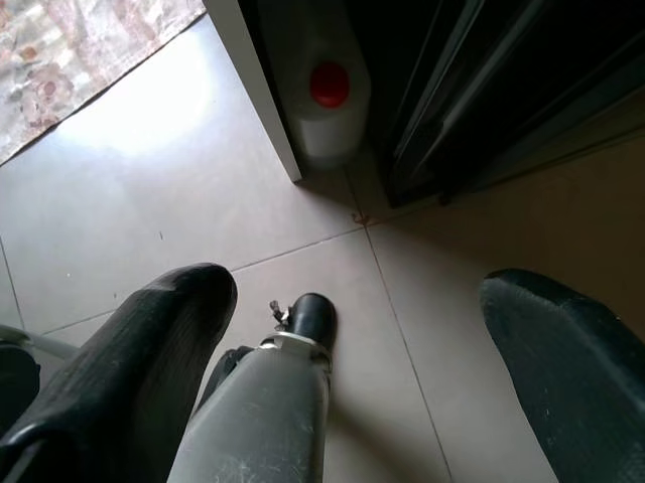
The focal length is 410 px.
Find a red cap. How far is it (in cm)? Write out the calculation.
Pixel: (323, 91)
Opposite edges: (329, 60), (329, 108)
Span in the image = 108 - 60 = 48 px
Physical span ~ 4.9 cm
Distance from the camera = focal length * physical span / span in the image = 410 * 4.9 / 48 = 41.9 cm
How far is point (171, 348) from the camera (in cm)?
6.9
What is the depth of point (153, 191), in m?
0.683
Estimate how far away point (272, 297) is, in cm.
65.8
